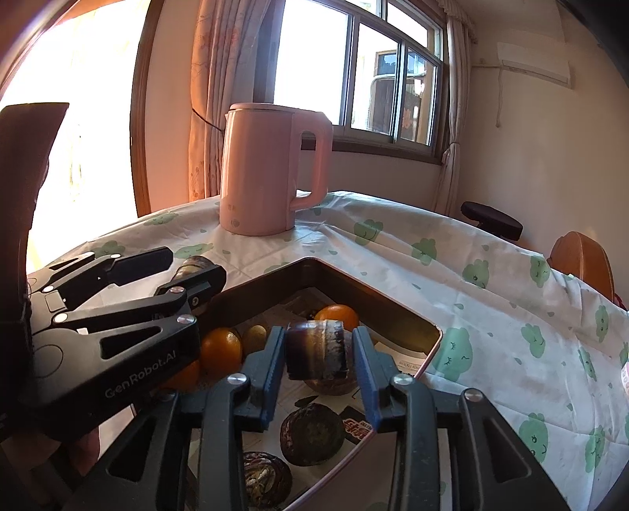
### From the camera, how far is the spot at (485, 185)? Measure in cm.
183.0 centimeters

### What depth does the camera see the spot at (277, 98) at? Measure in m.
0.990 meters

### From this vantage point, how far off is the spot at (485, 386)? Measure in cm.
15.9 centimeters

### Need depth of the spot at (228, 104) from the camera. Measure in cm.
72.2 centimeters

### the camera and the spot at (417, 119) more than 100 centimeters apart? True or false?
true

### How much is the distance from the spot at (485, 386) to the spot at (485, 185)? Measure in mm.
2433 millimeters

